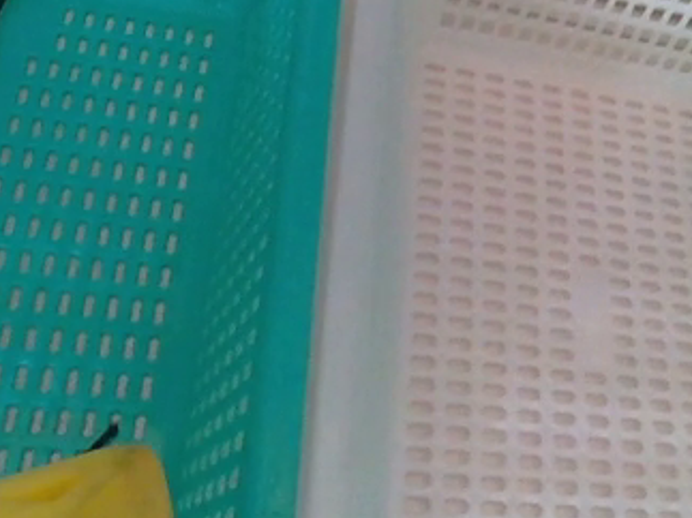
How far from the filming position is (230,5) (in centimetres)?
40.4

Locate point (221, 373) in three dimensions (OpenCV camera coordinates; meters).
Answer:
(-0.041, 0.038, 0.298)

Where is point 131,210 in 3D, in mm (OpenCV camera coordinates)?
(-89, -21, 370)

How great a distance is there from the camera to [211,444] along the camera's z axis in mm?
289

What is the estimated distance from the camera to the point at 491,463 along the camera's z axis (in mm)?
349

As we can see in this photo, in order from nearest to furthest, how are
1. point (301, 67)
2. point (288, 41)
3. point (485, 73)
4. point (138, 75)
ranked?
point (301, 67) < point (288, 41) < point (138, 75) < point (485, 73)

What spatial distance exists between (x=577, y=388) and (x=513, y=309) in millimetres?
44

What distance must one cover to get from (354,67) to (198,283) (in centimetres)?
12.1

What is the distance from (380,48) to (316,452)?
142 millimetres

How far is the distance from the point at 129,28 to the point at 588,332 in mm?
255

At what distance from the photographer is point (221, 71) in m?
0.398

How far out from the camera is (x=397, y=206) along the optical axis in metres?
0.383

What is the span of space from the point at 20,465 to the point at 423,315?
162 mm

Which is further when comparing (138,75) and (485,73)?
(485,73)

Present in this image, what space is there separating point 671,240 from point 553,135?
7.9 cm

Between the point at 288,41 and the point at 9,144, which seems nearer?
the point at 288,41

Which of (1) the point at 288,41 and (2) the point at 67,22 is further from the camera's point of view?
(2) the point at 67,22

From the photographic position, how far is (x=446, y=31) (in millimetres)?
412

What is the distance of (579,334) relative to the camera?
0.376m

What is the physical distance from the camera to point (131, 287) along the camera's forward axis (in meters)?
0.355

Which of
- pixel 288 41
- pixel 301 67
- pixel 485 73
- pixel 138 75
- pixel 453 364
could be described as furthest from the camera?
pixel 485 73

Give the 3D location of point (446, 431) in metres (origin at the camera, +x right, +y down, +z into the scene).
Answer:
(0.042, 0.070, 0.351)

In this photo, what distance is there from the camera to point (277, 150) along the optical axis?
11.34 inches
